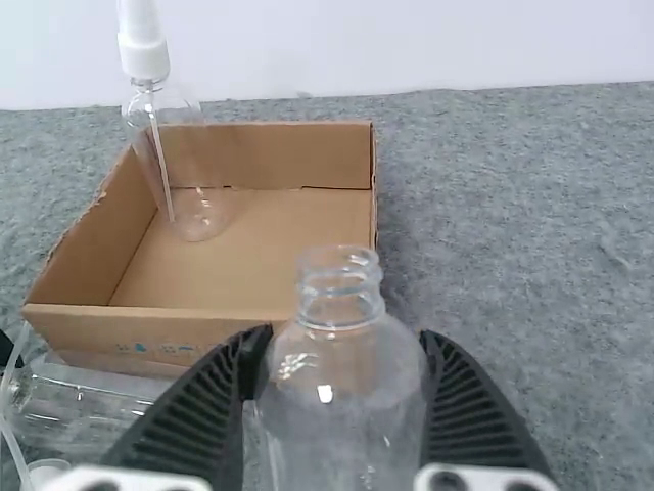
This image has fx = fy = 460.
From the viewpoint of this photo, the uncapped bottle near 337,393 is 4.6in away.
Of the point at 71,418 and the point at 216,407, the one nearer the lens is the point at 216,407.
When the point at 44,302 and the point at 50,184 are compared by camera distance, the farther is the point at 50,184.
